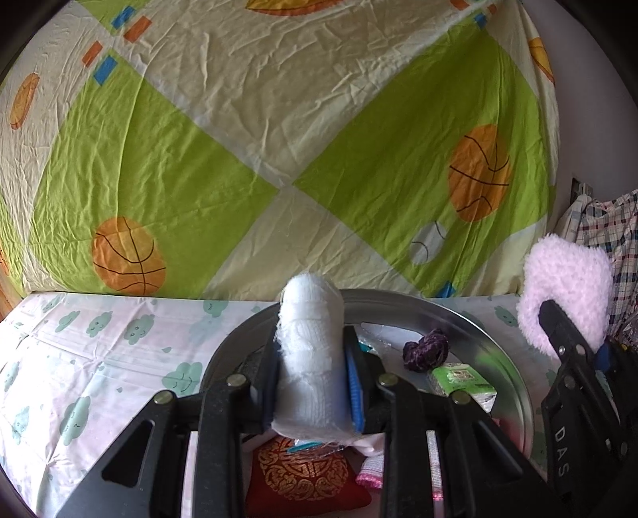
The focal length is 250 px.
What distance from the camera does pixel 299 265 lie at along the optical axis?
0.352 m

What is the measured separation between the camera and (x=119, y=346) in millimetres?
244

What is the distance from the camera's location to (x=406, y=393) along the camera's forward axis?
71 millimetres

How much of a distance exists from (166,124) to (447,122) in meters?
0.368

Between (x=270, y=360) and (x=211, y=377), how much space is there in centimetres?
9.9

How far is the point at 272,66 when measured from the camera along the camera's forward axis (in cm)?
19.8

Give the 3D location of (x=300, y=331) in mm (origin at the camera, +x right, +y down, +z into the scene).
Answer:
(-5, 25, 103)

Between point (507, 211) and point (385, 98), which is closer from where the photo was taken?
point (385, 98)

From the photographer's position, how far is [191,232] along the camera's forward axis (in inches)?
11.37

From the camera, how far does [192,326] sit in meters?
0.304

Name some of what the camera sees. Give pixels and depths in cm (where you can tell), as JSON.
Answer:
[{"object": "green tissue pack", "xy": [463, 380], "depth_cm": 17.0}, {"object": "dark purple scrunchie", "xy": [426, 350], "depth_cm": 20.2}, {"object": "pink plush", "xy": [566, 287]}, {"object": "white gauze roll", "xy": [310, 351], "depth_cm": 9.4}, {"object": "round metal tray", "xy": [471, 326], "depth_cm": 21.2}, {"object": "basketball-print sheet", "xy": [278, 139], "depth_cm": 24.4}]

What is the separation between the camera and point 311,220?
316 millimetres

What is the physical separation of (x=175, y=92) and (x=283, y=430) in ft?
1.081

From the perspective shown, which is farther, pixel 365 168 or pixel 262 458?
pixel 365 168

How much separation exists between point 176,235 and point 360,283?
275mm

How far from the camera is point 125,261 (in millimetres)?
290

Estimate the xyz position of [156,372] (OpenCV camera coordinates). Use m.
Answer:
(-0.178, 0.115, 0.221)

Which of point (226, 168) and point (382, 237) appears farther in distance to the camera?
point (382, 237)
